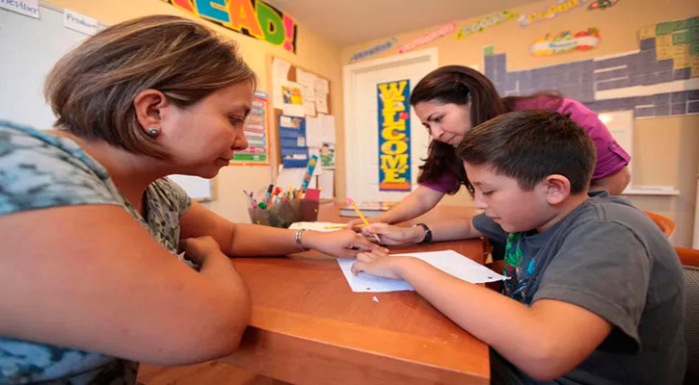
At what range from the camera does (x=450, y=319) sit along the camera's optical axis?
0.45 m

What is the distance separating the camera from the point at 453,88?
1079mm

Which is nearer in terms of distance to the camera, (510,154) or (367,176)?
(510,154)

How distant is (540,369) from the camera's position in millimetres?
383

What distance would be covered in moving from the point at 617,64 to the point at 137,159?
2.70 meters

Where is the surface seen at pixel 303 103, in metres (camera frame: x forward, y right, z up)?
(2.58, -0.38, 0.73)

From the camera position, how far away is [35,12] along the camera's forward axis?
1200mm

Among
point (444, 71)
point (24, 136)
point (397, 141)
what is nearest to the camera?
point (24, 136)

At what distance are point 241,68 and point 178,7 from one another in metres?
1.52

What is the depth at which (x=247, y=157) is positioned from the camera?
2.13m

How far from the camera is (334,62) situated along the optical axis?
2949 mm

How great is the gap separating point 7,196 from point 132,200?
0.97ft

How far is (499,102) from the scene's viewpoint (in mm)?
1053

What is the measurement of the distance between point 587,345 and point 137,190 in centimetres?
75

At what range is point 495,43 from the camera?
2.39 metres

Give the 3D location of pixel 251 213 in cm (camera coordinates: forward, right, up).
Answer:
(114, -35, -7)

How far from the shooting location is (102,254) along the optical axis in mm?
327

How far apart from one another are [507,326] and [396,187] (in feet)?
8.42

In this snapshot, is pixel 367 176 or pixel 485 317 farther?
pixel 367 176

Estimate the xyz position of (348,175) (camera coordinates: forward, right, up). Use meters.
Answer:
(3.14, -0.01, 0.17)

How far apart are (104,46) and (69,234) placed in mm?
320

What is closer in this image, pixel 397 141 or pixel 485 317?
pixel 485 317

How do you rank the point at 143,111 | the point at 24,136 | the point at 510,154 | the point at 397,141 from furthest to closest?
1. the point at 397,141
2. the point at 510,154
3. the point at 143,111
4. the point at 24,136
